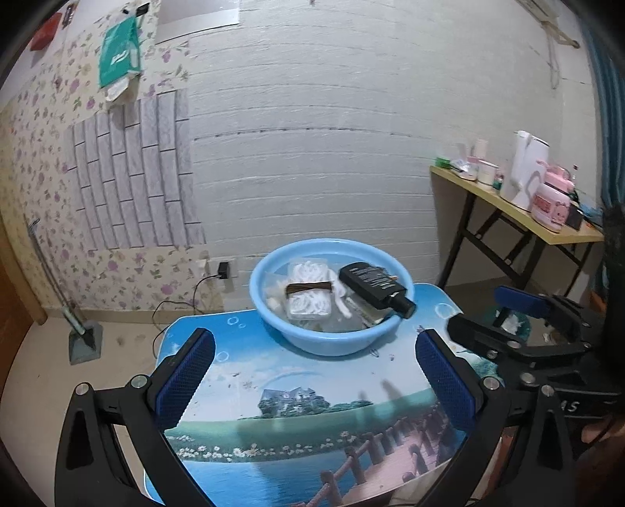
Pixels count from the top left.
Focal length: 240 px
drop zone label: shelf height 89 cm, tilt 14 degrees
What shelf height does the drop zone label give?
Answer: The label gives a shelf height of 89 cm.
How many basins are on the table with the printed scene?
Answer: One basin
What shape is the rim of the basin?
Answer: Round
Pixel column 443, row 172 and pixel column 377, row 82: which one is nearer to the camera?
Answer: pixel column 377, row 82
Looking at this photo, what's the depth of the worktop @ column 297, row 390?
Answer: about 29.8 cm
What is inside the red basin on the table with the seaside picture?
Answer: The basin is light blue, not red, and it holds a black bottle and some white and clear items.
